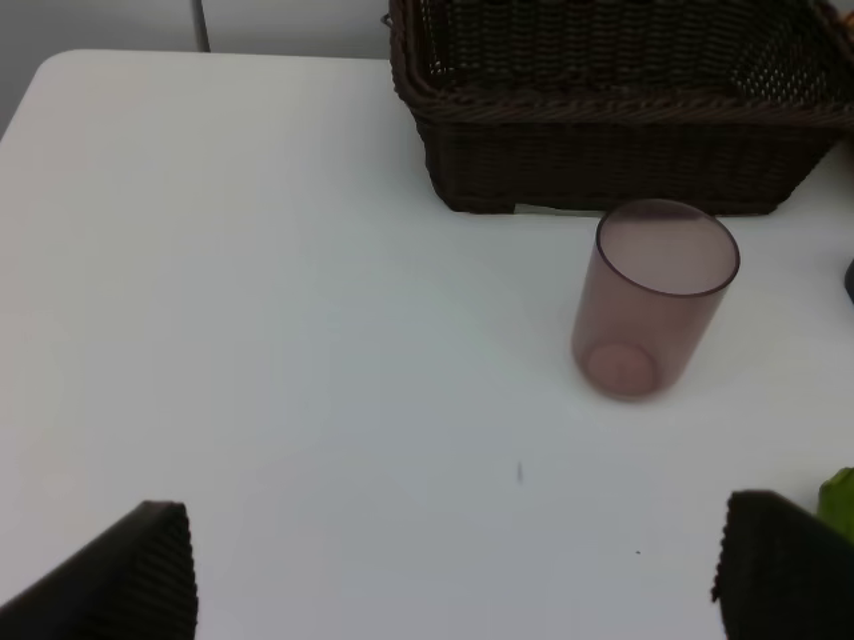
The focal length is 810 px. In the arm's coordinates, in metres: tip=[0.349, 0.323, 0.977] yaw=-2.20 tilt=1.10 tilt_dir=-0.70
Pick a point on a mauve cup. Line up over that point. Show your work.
Mauve cup: at (654, 299)
Going straight down, the gripper lands: below the image
Gap right in the image ≈ 0.121 m
Gap up in the image ≈ 0.192 m
Image right, in the arm's axes = (cos(yaw), sin(yaw)) = (cos(-2.20), sin(-2.20)) = (-0.589, -0.808)
Image up, in the arm's axes = (-sin(yaw), cos(yaw)) = (0.808, -0.589)
Move = gap right * image right + gap up * image up = 0.121 * (-0.589, -0.808) + 0.192 * (0.808, -0.589) = (0.084, -0.211) m
Goal = tip + move = (0.349, 0.323) + (0.084, -0.211) = (0.433, 0.112) m
Distance to move = sqrt(0.084^2 + (-0.211)^2) = 0.227 m
Lined up already (within 0.02 m)? 0.227 >= 0.02, so no
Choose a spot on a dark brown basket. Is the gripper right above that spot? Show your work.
Dark brown basket: at (601, 107)
Going straight down, the gripper lands: below the image
Gap right in the image ≈ 0.114 m
Gap up in the image ≈ 0.330 m
Image right, in the arm's axes = (cos(yaw), sin(yaw)) = (cos(-2.20), sin(-2.20)) = (-0.589, -0.808)
Image up, in the arm's axes = (-sin(yaw), cos(yaw)) = (0.808, -0.589)
Move = gap right * image right + gap up * image up = 0.114 * (-0.589, -0.808) + 0.330 * (0.808, -0.589) = (0.199, -0.286) m
Goal = tip + move = (0.349, 0.323) + (0.199, -0.286) = (0.548, 0.037) m
Distance to move = sqrt(0.199^2 + (-0.286)^2) = 0.348 m
Lined up (within 0.02 m)? 0.348 >= 0.02, so no
